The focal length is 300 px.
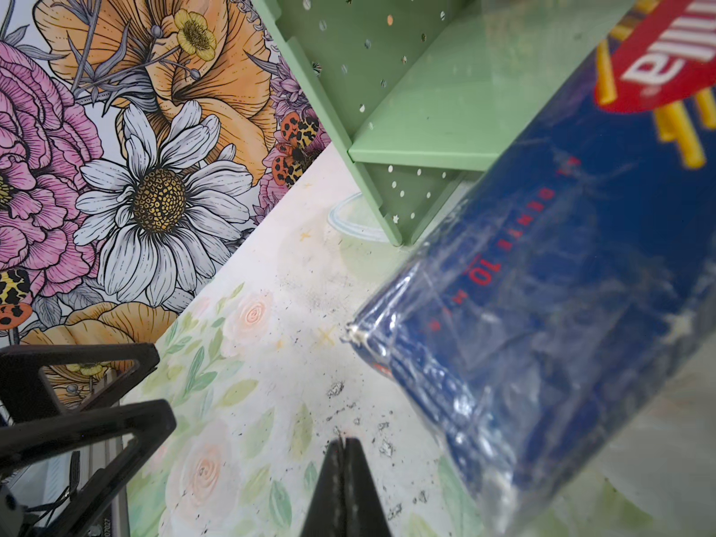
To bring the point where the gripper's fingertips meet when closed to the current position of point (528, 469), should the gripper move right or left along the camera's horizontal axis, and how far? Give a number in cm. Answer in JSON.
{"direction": "right", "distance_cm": 3.7}

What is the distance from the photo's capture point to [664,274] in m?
0.07

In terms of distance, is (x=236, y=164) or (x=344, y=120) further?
(x=236, y=164)

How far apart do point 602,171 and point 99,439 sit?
201 mm

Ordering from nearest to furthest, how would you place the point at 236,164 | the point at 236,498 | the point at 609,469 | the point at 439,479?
the point at 609,469 → the point at 439,479 → the point at 236,498 → the point at 236,164

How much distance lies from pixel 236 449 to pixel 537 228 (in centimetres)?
31.5

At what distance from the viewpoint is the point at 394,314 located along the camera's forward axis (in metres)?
0.09

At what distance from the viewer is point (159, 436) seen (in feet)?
0.43

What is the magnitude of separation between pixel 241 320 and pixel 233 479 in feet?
0.61

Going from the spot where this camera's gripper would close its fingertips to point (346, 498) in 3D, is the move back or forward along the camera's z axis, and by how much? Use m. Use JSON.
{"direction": "back", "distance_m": 0.026}

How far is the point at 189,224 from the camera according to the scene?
1.862ft

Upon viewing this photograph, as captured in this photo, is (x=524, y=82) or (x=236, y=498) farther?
(x=236, y=498)

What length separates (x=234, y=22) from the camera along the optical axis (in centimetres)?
52.9

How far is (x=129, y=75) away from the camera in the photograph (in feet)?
1.53

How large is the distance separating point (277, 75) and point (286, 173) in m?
0.17

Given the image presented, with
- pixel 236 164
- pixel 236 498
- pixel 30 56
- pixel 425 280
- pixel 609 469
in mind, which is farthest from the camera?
pixel 236 164

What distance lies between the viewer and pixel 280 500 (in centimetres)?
23.4

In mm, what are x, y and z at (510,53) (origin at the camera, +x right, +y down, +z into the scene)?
(98, -129, 204)

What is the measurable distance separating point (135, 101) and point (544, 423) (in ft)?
2.10

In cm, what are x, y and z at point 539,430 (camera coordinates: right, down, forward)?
(3.7, 3.1, 6.2)

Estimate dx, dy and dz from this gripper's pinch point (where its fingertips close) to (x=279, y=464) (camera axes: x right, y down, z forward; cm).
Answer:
(-6.5, 10.6, 16.0)

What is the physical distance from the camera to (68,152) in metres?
0.45

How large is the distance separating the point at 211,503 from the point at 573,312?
329mm

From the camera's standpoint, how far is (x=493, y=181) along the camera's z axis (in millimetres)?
107

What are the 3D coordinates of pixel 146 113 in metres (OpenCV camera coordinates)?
(-0.351, -0.238, 0.490)

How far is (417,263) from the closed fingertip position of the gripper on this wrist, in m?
0.06

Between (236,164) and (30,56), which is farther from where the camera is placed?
(236,164)
